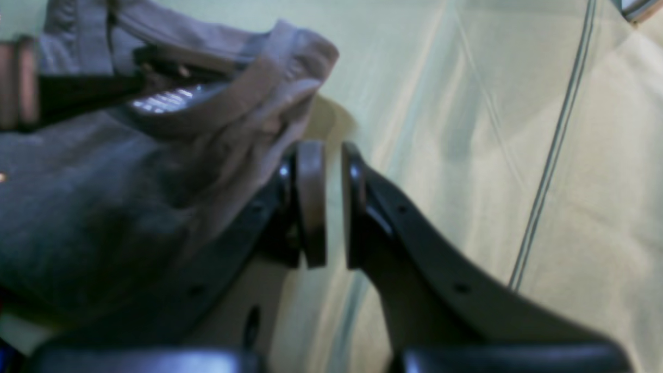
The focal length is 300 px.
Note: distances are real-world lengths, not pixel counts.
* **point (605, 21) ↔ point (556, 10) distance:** 55mm
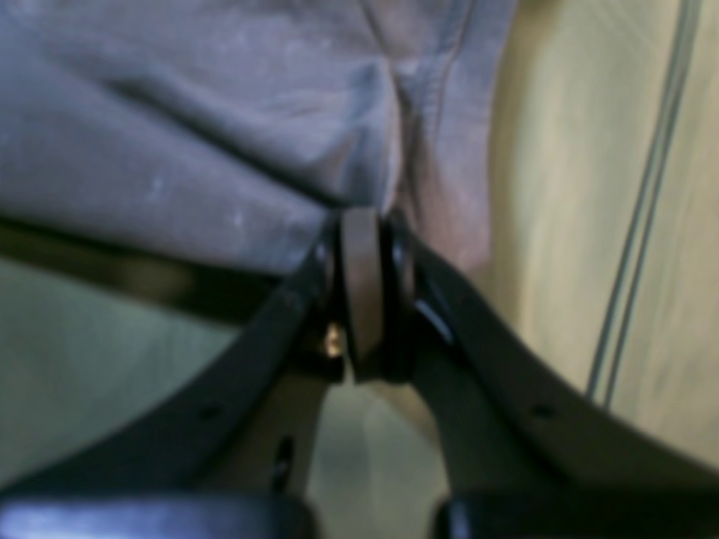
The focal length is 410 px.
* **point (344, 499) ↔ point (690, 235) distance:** 166mm
